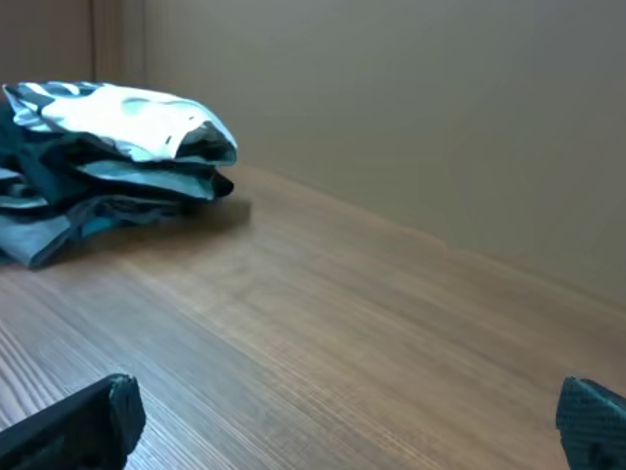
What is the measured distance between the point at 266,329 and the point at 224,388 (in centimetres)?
8.3

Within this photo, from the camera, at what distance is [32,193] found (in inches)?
19.45

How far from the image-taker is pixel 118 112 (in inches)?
21.42

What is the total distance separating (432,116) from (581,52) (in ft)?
0.654

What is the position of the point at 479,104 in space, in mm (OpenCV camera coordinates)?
(222, -173, 581)

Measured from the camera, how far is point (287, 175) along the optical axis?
83.6cm

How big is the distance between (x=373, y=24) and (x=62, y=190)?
0.461 metres

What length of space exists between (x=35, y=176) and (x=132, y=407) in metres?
0.472

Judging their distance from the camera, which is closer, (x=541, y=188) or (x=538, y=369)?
(x=538, y=369)

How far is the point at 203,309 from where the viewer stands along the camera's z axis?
44.6 cm

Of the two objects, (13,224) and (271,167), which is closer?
(13,224)

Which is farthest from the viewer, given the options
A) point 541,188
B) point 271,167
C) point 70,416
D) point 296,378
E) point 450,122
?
point 271,167

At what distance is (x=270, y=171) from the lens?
859 millimetres

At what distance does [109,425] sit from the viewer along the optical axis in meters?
0.087

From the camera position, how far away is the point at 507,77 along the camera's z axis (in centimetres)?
55.0

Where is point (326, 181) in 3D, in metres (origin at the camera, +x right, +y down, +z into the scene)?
(0.025, -0.092, 0.781)

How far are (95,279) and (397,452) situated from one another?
1.105 feet

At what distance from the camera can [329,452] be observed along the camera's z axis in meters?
0.310

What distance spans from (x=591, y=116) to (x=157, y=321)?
0.520 meters

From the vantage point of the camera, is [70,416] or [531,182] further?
[531,182]

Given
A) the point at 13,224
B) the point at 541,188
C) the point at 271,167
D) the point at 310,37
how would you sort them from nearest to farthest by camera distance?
the point at 13,224 → the point at 541,188 → the point at 310,37 → the point at 271,167

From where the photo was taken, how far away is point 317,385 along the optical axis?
367mm

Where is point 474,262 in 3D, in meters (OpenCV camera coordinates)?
(0.222, 0.037, 0.606)
